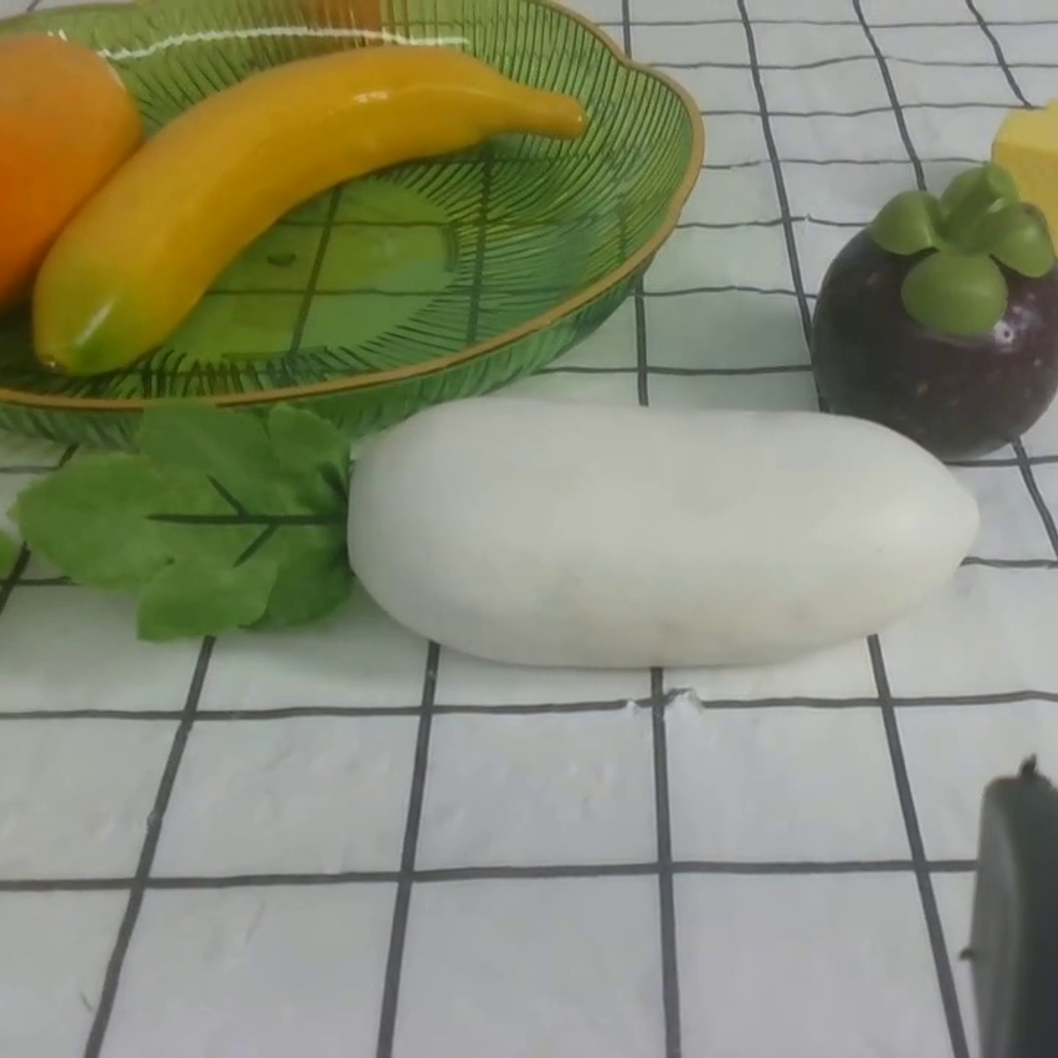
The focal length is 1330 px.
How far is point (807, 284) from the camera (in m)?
0.40
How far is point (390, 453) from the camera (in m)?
0.27
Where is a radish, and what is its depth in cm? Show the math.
Position in the image: (660, 531)
Edge pixels: (18, 506), (966, 553)
Size in the image = sqrt((966 - 18)**2 + (553 - 506)**2) = 949 px
Real size ~ 20.0 cm
Depth = focal length * real size / size in the image = 1330 * 20.0 / 949 = 28.0 cm
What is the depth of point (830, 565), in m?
0.27
